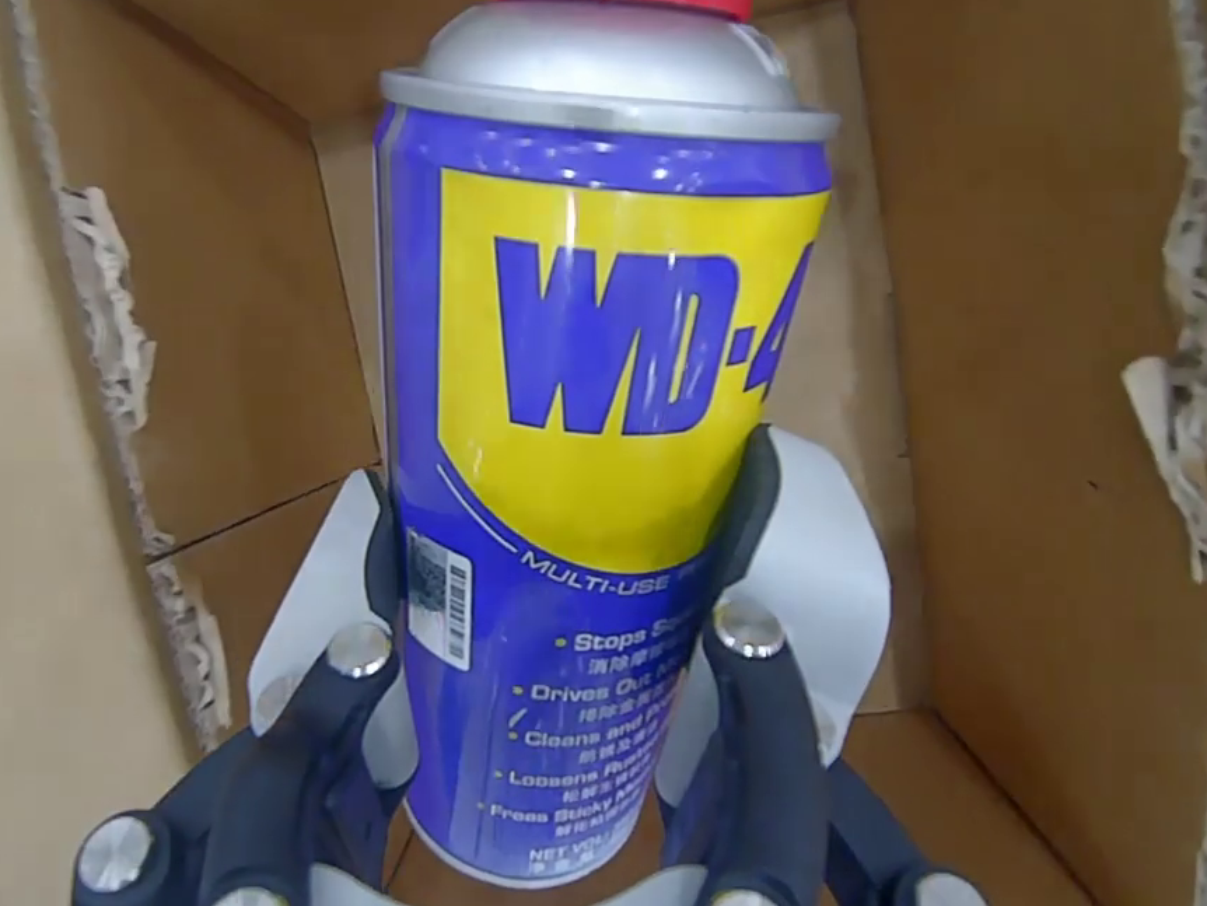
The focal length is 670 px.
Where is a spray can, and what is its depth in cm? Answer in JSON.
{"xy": [604, 184], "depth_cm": 7.2}
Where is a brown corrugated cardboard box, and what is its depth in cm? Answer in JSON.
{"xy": [13, 210], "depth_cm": 14.1}
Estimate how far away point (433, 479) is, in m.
0.099
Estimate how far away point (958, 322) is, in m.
0.208
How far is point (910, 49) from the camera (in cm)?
20.1
